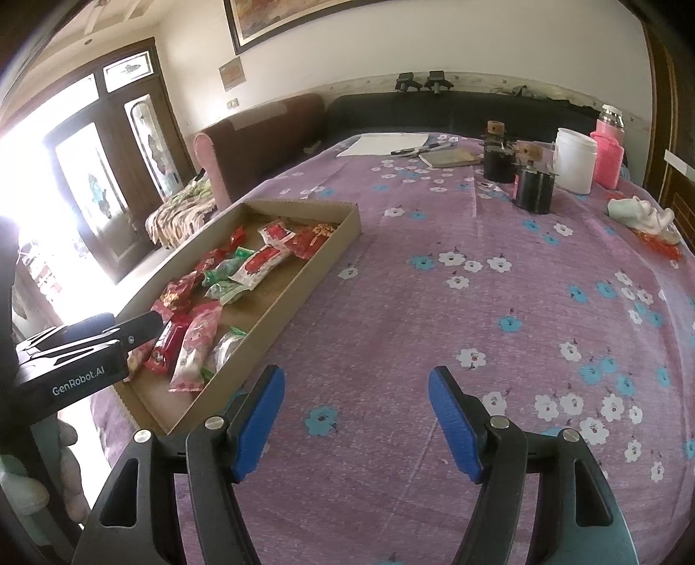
**Question:** How much deeper does the spot at <474, 281> sit in the image than the spot at <440, 462>?
**Answer:** The spot at <474, 281> is farther by 9.7 centimetres.

**Question:** camera to the spot at <343, 68> longer than camera to the spot at <453, 350>? Write 1 for yes and 0 for no.
**Answer:** 1

**Question:** Does the spot at <482, 297> sit beyond the 40 centimetres mark from the camera? Write 1 for yes and 0 for no.
**Answer:** 0

**Question:** Camera distance of the spot at <404, 338>?
**Answer:** Estimated at 20.0 centimetres.

**Question:** Estimate the camera's range to the spot at <408, 427>.
**Answer:** Maybe 15.1 centimetres.

